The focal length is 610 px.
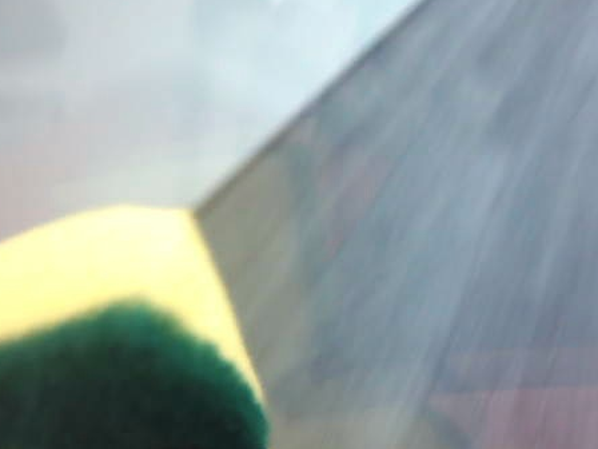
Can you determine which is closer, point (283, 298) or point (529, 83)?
point (283, 298)

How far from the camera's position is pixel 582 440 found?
51.70 inches

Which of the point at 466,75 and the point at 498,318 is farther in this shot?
the point at 466,75

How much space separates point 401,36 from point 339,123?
2.326 ft

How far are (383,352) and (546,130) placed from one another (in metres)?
1.204

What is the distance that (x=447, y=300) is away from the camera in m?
1.506

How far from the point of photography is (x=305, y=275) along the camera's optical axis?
4.813ft

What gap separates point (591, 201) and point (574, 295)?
0.441 m

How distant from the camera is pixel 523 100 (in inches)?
88.82

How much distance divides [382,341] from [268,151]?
0.665m

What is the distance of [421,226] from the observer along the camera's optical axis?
1.672 metres

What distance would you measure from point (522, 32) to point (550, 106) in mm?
562

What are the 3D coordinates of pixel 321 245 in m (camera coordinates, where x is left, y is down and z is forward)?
(-0.056, 0.052, 1.548)

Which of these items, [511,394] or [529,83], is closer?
[511,394]

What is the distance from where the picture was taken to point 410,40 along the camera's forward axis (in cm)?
241.0

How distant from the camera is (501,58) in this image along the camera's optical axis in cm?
245.5

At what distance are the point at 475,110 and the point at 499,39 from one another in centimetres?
61.6

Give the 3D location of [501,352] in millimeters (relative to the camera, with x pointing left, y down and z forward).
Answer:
(-466, 293, 1431)

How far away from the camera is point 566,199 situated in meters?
1.885

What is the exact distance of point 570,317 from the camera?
1.548m

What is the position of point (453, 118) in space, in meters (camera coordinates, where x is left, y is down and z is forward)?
(-0.529, -0.364, 2.080)
